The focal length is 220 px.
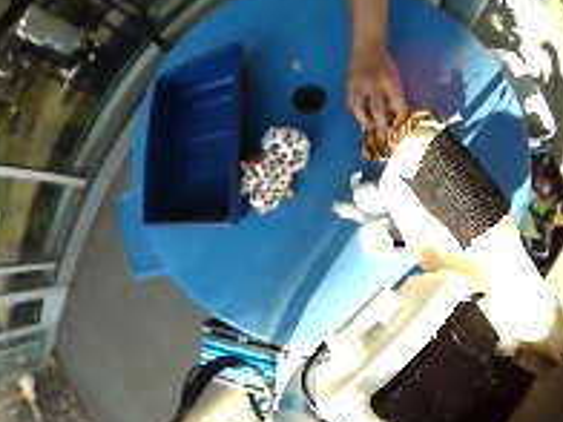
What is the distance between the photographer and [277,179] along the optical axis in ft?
1.285

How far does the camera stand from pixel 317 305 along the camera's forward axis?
0.411 meters

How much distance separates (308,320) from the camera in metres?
0.412

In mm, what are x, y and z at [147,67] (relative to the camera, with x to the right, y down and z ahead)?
(-977, -1155, 1350)

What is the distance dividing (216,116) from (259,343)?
0.567m

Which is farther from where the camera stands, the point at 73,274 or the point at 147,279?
the point at 73,274

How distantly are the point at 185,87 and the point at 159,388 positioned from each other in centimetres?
215.1

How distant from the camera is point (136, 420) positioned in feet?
4.391

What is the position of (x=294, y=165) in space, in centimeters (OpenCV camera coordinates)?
(2.4, -8.4, 40.2)

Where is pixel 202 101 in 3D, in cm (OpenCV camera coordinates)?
(-19.6, -28.8, 52.2)

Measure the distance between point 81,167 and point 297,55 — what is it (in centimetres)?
196.4

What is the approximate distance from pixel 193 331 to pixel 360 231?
1385mm

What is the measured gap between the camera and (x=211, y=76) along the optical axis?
1.609ft

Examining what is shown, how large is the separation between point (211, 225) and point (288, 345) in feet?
1.024

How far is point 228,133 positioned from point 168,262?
0.359m

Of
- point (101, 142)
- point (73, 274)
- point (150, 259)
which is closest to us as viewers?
point (150, 259)

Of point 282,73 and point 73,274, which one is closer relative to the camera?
point 282,73

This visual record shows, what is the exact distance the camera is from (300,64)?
46.9 centimetres

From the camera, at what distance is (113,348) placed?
4.836ft

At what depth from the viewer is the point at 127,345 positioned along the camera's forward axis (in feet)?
4.666

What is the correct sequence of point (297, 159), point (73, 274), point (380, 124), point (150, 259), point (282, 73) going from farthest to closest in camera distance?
point (73, 274) > point (150, 259) > point (282, 73) > point (297, 159) > point (380, 124)

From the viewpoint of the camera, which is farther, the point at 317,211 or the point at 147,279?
the point at 147,279

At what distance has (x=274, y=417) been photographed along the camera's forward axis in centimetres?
27.1
